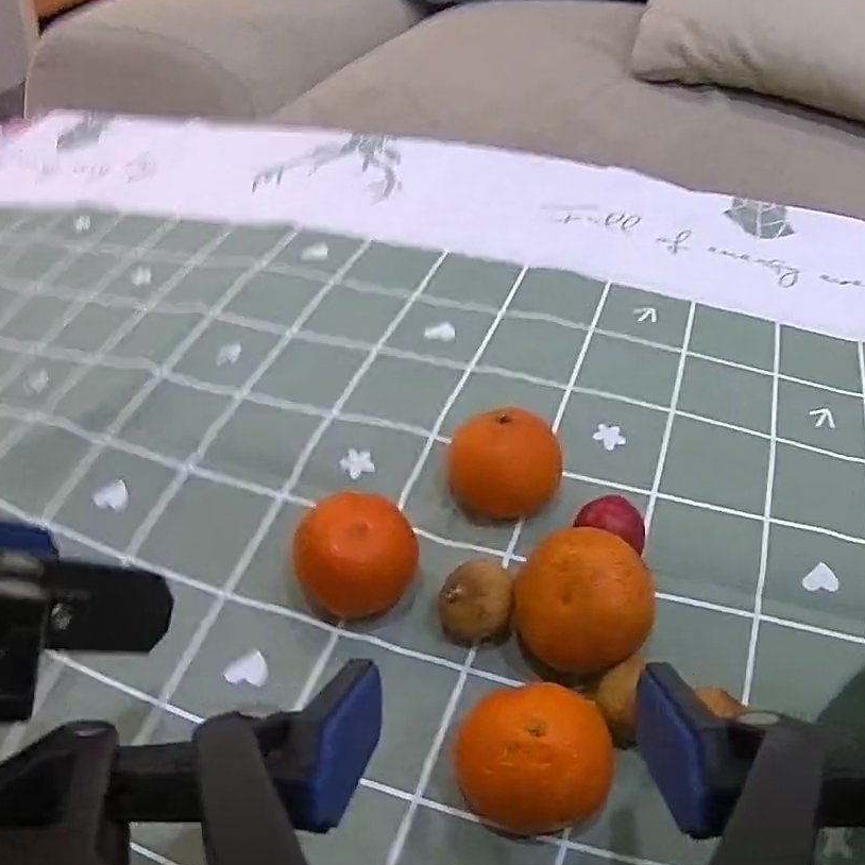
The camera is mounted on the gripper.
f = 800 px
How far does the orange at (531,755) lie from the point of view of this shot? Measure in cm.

20.9 cm

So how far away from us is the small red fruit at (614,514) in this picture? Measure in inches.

11.0 in

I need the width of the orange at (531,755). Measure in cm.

4.6 cm

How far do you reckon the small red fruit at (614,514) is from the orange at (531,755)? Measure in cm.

10.0 cm

